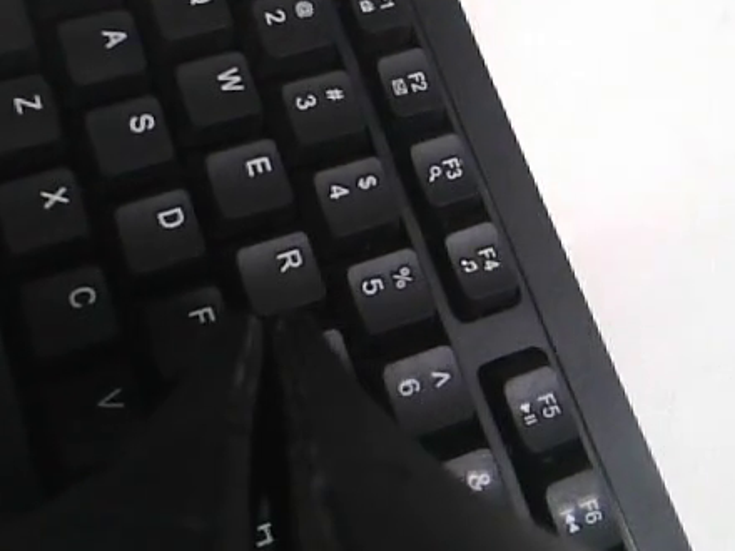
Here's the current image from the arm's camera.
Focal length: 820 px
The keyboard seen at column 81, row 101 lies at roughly 15.3 centimeters from the camera.
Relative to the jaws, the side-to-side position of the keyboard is 3.3 centimeters to the left.
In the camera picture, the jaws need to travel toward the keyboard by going up.
